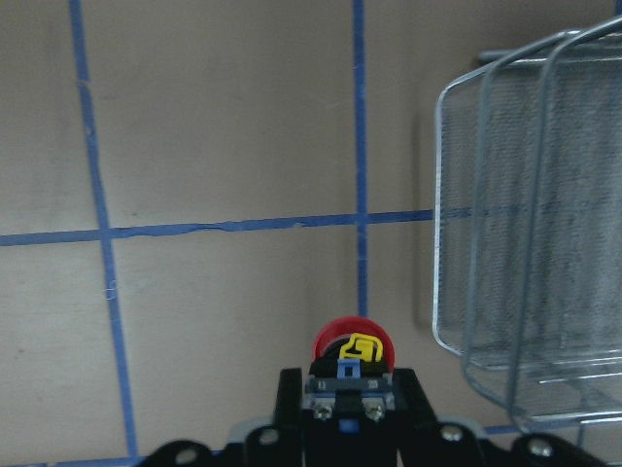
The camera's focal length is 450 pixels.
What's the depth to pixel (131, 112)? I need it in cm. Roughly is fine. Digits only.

40

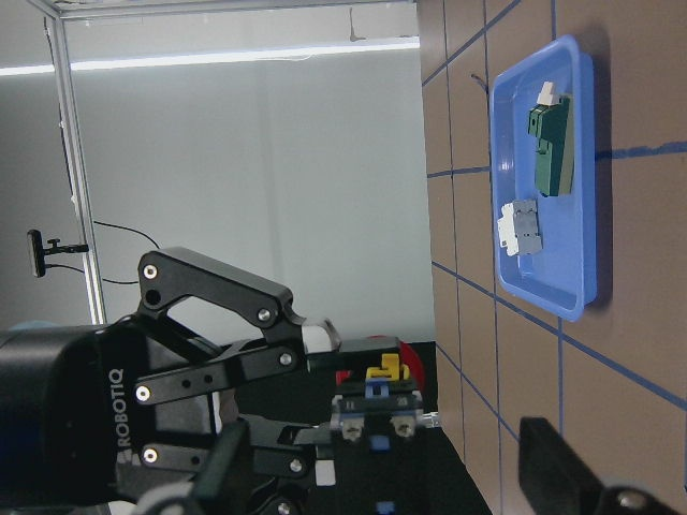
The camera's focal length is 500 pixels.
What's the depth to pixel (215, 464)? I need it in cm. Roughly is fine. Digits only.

12

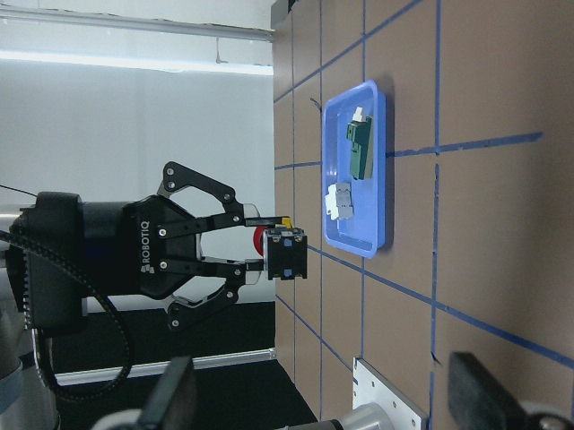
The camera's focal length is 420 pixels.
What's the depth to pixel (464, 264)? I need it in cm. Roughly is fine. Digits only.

59

